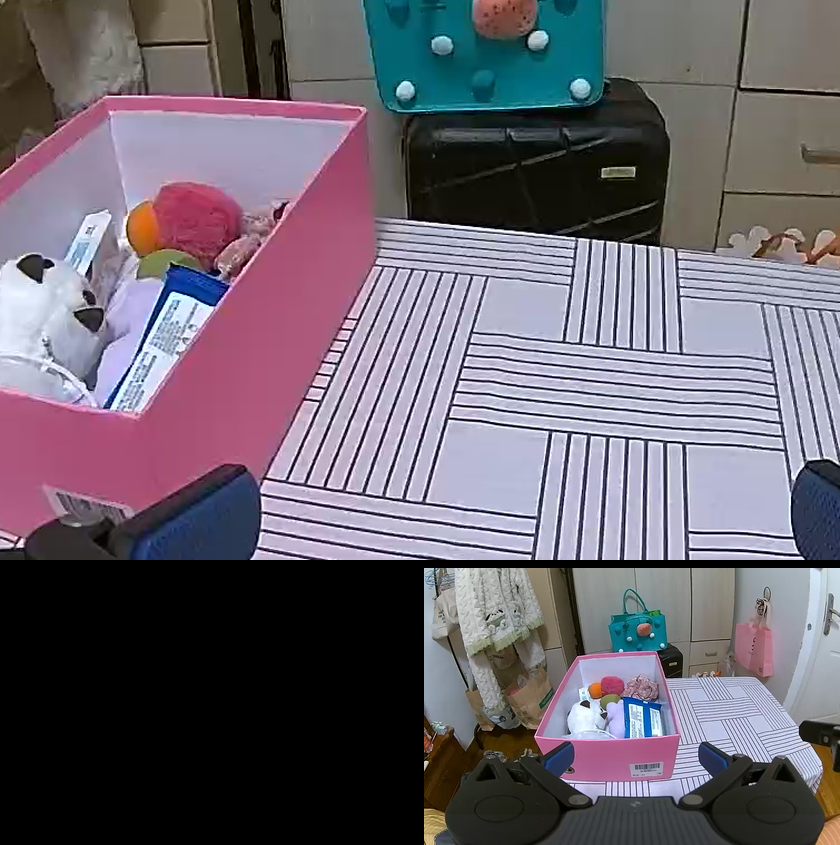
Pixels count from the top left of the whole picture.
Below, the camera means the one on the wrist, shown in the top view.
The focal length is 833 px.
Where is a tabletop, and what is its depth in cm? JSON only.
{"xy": [615, 405], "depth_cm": 45.0}
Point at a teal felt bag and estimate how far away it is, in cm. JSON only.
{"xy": [486, 31], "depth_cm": 98.3}
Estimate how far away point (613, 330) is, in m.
0.505
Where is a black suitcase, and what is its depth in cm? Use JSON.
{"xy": [537, 170], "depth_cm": 108.0}
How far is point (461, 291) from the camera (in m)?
0.537
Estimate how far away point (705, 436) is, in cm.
43.0
